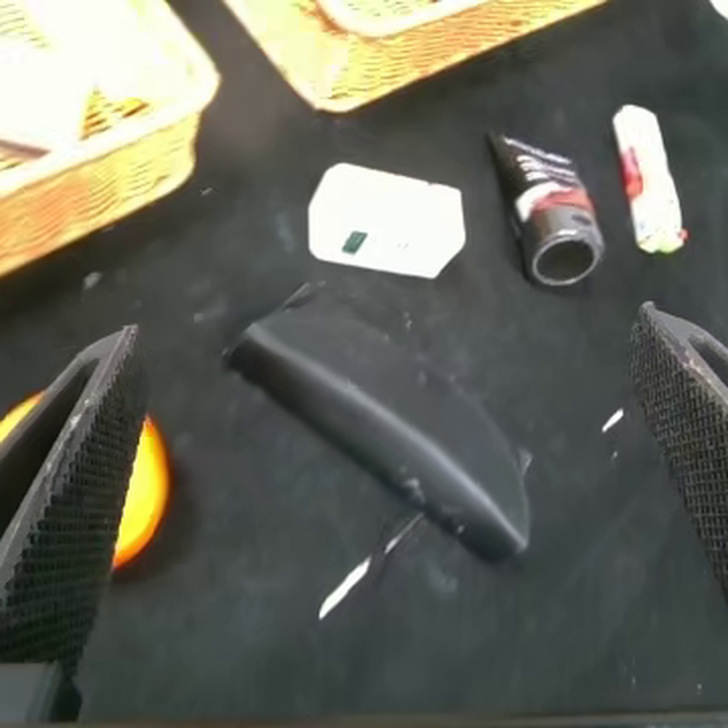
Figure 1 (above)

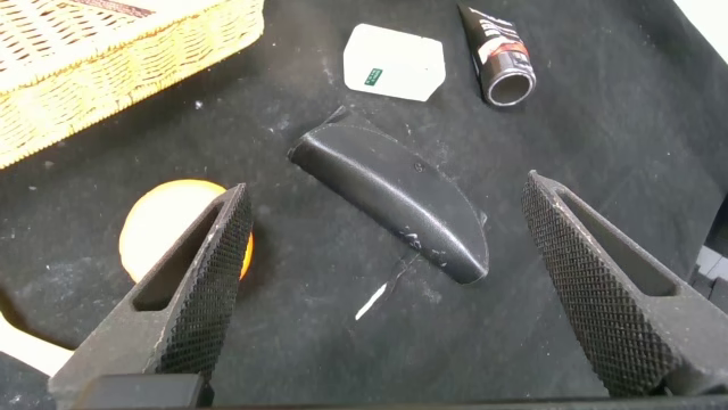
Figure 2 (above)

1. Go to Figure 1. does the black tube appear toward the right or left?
right
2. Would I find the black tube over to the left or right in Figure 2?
right
